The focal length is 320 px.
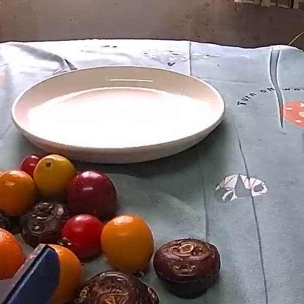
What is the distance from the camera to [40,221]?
0.730 ft

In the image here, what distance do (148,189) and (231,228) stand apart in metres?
0.083

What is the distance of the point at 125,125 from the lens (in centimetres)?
37.5

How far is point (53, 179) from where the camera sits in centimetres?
24.5

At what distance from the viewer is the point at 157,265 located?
0.626 feet

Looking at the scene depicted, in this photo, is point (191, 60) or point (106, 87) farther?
point (191, 60)

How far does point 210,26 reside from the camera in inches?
45.02

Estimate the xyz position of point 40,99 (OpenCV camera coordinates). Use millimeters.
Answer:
(-151, -70, 407)

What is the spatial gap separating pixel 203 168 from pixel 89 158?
4.27 inches

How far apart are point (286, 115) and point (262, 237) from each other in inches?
8.49

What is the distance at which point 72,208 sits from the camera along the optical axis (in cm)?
23.9

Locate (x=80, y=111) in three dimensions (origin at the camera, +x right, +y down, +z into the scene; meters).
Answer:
(-0.093, -0.053, 0.406)

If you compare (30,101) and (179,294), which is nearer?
(179,294)

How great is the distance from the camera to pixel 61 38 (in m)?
1.201

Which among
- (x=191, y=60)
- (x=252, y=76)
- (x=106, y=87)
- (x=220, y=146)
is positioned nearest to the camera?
(x=220, y=146)

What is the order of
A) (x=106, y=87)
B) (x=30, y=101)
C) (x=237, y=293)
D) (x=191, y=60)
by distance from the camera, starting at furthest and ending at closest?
(x=191, y=60)
(x=106, y=87)
(x=30, y=101)
(x=237, y=293)

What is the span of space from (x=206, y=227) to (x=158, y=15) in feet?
3.521

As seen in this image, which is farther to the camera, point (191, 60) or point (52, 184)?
point (191, 60)

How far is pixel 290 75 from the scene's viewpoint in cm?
52.9

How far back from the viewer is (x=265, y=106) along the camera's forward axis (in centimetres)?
40.5

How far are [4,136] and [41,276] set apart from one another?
30.5cm

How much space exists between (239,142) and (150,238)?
0.564 feet

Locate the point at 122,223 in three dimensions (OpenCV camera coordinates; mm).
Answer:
(-20, 47, 205)
